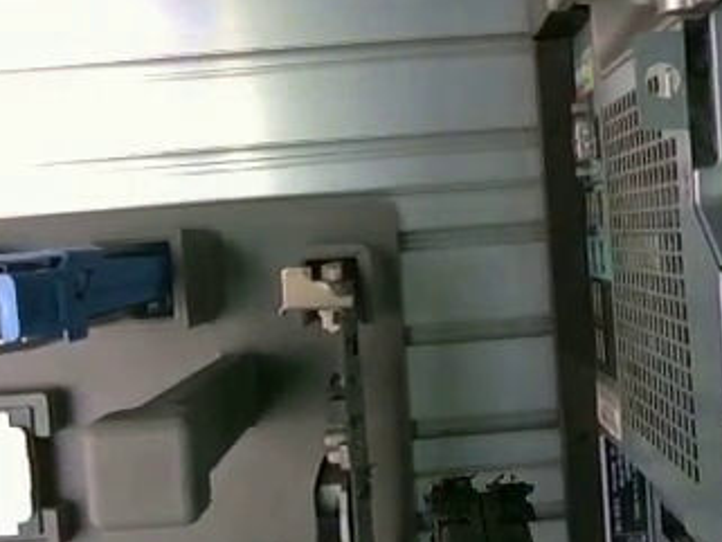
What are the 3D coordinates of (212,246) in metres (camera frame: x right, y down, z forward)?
(-0.060, -0.010, 0.367)

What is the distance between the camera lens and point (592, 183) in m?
0.332

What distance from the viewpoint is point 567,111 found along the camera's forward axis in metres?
0.347

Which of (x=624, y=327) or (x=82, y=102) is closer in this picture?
(x=624, y=327)

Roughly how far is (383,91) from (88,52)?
0.407 ft

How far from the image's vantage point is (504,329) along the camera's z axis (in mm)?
370

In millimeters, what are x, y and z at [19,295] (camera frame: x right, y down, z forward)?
(-80, 6, 214)

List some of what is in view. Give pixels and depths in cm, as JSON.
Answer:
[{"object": "gpu", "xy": [347, 428], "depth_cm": 29.4}]

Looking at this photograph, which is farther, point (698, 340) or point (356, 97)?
point (356, 97)

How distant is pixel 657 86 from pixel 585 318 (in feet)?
0.503

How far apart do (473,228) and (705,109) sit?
16.1cm

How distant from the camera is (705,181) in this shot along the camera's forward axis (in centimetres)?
21.4

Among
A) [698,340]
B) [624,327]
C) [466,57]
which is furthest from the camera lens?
[466,57]

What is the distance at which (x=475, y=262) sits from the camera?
1.211 ft

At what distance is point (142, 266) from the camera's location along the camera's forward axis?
12.20 inches

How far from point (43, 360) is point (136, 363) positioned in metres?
0.038

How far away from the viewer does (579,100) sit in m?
0.341

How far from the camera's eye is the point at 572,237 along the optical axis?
350 mm
